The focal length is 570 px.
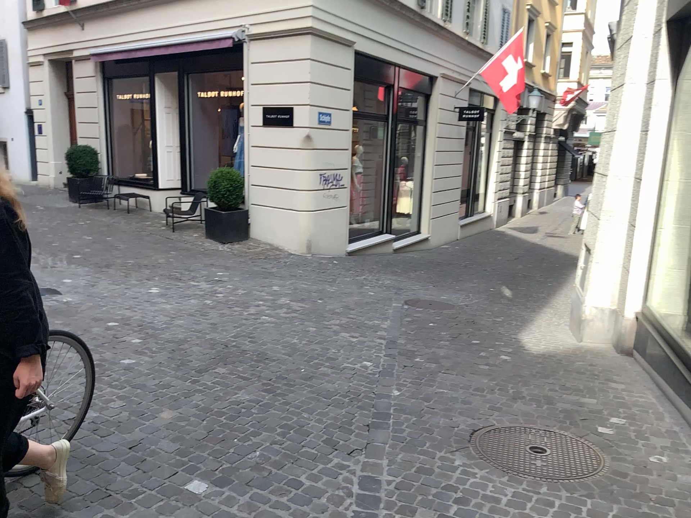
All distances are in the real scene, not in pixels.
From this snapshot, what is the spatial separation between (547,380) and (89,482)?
3404 millimetres

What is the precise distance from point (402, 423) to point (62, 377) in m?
2.28

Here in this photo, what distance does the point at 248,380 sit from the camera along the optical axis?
4133 mm

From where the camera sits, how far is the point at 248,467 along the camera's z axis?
290cm

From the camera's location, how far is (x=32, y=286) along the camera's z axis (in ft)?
6.08

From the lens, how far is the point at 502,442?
11.1ft

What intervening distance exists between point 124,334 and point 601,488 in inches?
148

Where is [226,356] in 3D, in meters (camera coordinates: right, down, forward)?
(-0.91, 0.78, 4.62)

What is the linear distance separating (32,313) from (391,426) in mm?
2327

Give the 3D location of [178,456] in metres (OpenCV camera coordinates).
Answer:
(-0.83, 1.01, 2.94)

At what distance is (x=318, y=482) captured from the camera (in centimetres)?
281

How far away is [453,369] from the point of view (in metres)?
4.75

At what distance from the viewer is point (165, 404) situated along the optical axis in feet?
11.7

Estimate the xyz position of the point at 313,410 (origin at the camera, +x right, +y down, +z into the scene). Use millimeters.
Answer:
(-173, 977, 3719)

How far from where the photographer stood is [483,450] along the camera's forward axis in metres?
3.28

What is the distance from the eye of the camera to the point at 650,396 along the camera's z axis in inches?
167
